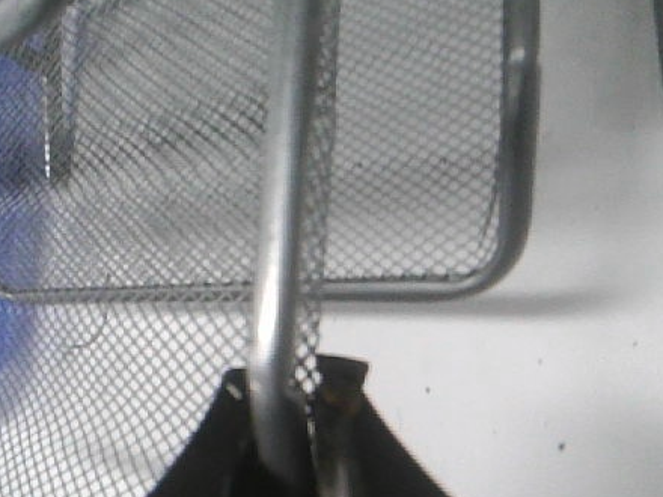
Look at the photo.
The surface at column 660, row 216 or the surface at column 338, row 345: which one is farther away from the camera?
the surface at column 338, row 345
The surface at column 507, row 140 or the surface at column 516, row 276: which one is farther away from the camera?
the surface at column 516, row 276
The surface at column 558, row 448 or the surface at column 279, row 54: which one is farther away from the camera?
the surface at column 558, row 448
